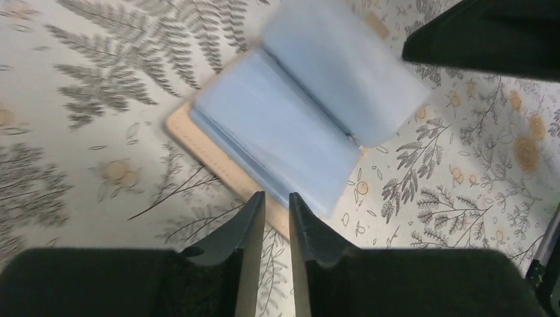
More than 2.8 inches between the camera and the spot at (166, 16)? Answer in JSON.
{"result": true}
How far do you reckon the card holder at pixel (297, 126) is from the spot at (228, 164)? Give it in inches. Roughly is fine. Answer in JSON.
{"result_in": 2}
Is the separation between the card holder at pixel (297, 126) and the camera under 9 inches? Answer in JSON.
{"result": true}
